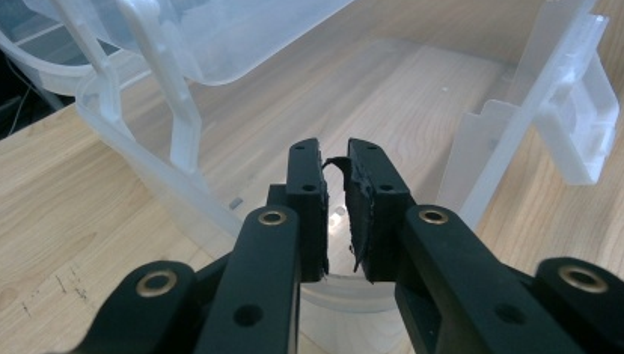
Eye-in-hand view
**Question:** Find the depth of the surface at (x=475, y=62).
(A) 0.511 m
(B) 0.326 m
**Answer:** (B)

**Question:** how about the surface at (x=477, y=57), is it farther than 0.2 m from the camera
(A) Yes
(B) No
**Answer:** (A)

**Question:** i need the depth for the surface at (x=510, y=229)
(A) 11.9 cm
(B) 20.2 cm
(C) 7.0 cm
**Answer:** (B)

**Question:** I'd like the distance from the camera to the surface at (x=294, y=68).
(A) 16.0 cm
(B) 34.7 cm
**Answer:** (B)

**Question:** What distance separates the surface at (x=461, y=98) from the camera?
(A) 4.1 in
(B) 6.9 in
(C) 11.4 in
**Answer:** (C)

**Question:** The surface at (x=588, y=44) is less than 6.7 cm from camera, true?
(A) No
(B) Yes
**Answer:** (A)

